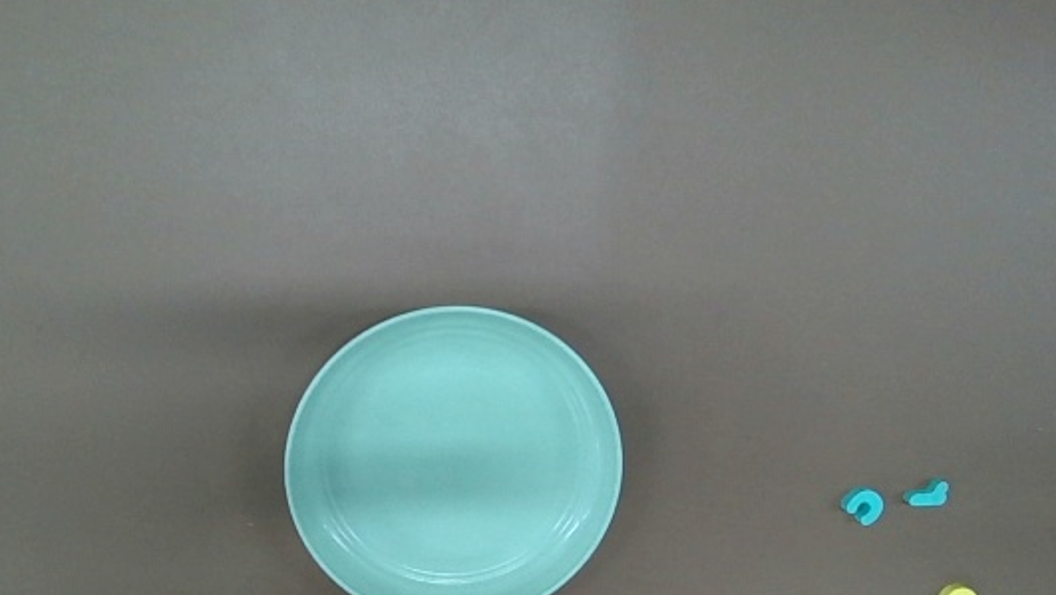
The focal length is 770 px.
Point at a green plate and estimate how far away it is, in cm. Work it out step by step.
Pixel: (456, 446)
Opposite edges: (285, 465), (621, 465)
Size in pixels = 621 - 285 = 336 px
Actual size ≈ 19.8 cm
Distance = focal length · actual size / size in pixels = 770 · 19.8 / 336 = 45.4 cm
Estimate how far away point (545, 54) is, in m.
0.424
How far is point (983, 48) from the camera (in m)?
0.441
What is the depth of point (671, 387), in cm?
47.7
